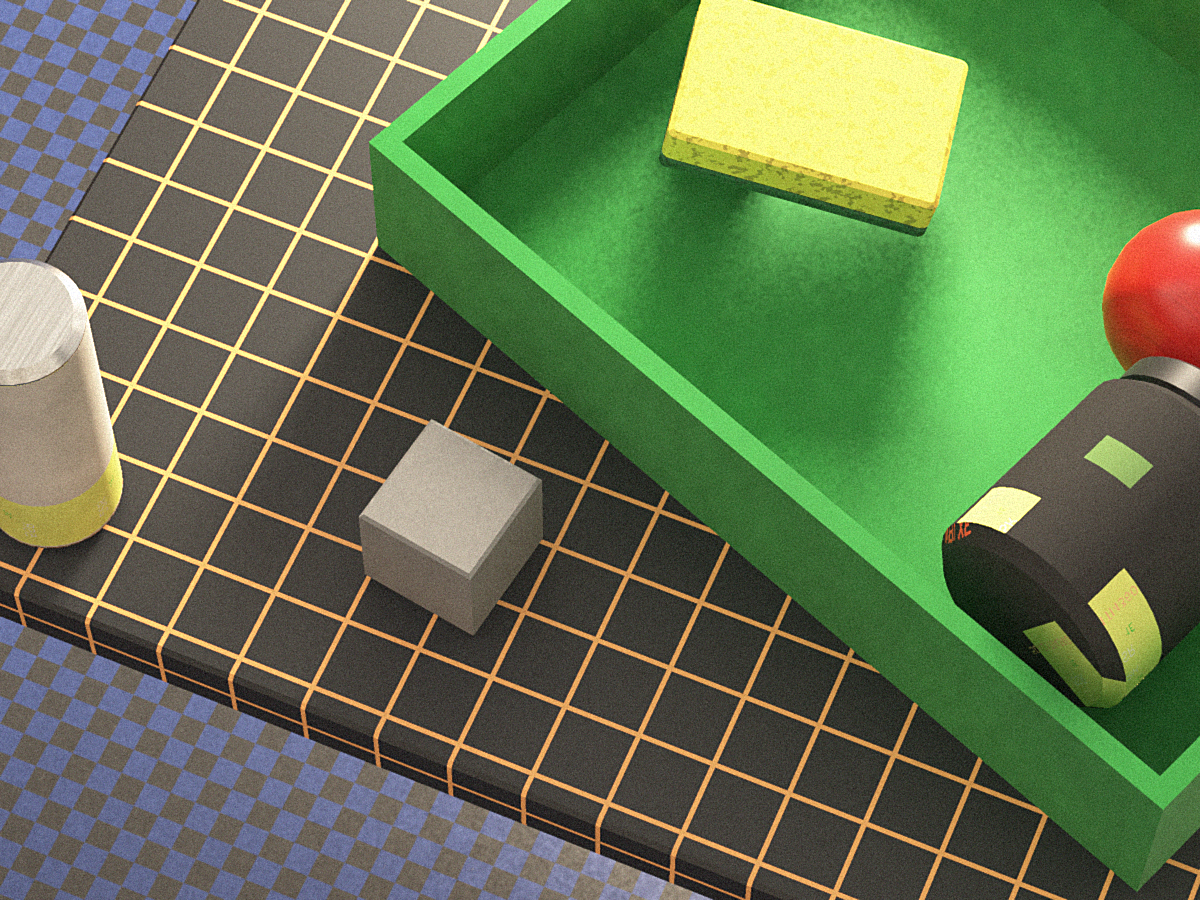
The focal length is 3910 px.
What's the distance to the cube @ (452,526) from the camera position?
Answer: Around 1.45 m
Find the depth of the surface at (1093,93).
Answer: Around 1.60 m
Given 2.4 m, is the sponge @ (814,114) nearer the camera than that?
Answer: Yes
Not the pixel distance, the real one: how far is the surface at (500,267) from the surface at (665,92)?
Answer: Around 0.15 m
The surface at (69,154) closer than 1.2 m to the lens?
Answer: No
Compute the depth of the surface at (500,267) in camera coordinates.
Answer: Around 1.49 m
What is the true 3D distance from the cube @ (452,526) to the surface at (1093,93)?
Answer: Around 0.35 m
